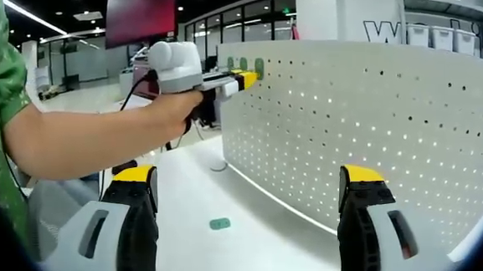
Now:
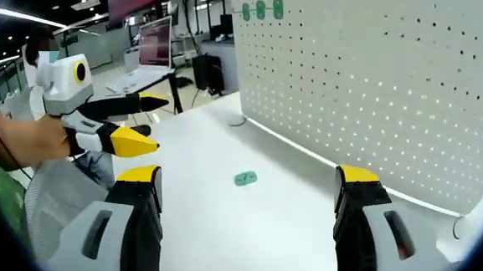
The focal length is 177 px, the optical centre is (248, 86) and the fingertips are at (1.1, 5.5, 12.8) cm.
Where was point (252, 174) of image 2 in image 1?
[227, 220]
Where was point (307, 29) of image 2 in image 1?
[290, 92]
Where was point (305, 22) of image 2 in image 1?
[288, 85]
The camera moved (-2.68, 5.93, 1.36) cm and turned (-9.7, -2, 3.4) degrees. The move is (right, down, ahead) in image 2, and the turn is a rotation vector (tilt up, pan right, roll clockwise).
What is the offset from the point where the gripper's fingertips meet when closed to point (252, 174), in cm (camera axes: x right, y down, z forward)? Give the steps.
In image 1: (227, 220)
Lens distortion: too large to triangulate
Depth ≈ 32.4 cm
Right of the camera ≈ 0.9 cm
Down from the camera ≈ 17.6 cm
From the fingertips = (right, down, depth) - fingertips = (0.9, 17.6, 32.4) - (1.1, 5.5, 12.8) = (-0.2, 12.1, 19.6) cm
If I closed now, would that point be between the fingertips? no
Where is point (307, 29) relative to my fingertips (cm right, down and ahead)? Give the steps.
In image 1: (290, 92)
Lens distortion: too large to triangulate
Depth ≈ 28.9 cm
Right of the camera ≈ 10.5 cm
Down from the camera ≈ -10.1 cm
From the fingertips = (right, down, depth) - fingertips = (10.5, -10.1, 28.9) - (1.1, 5.5, 12.8) = (9.4, -15.6, 16.1) cm
If I closed now, would that point be between the fingertips? no
